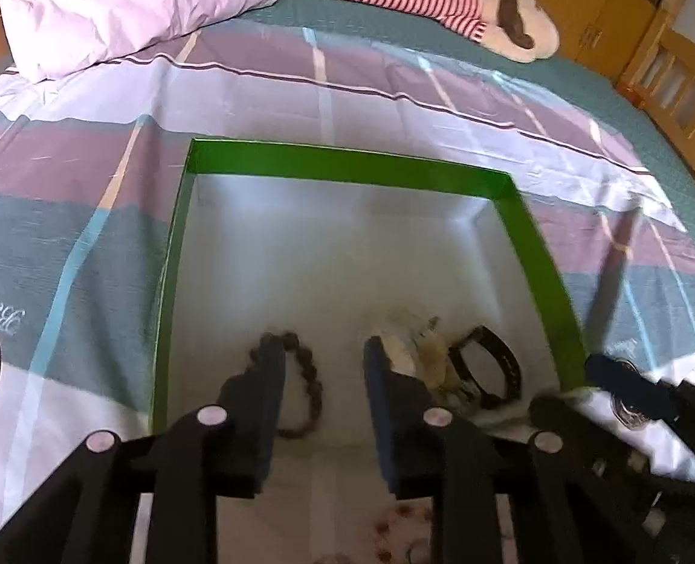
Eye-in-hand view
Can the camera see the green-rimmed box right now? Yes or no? Yes.
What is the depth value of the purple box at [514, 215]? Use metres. This image doesn't seem to have a purple box in it.
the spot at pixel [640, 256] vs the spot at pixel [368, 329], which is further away The spot at pixel [640, 256].
